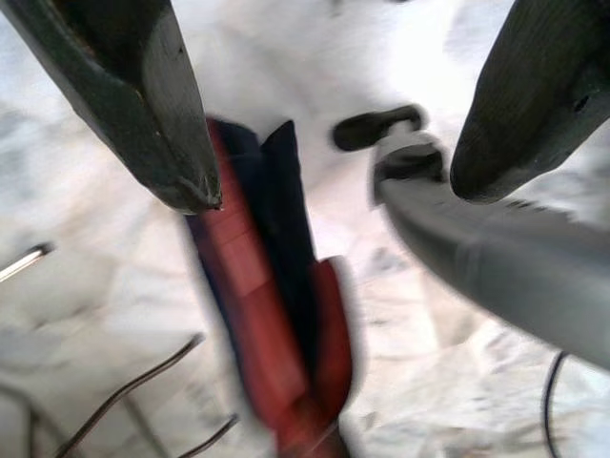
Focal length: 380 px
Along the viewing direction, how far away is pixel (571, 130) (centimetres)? Its depth is about 6.7 centimetres.
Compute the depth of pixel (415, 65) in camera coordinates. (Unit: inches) 26.8 inches from the camera.
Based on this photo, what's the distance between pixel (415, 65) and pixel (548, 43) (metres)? Around 0.689 metres.
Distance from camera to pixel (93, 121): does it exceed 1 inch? Yes.
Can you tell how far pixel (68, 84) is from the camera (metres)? About 0.057 metres.
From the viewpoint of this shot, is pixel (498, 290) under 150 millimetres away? No.
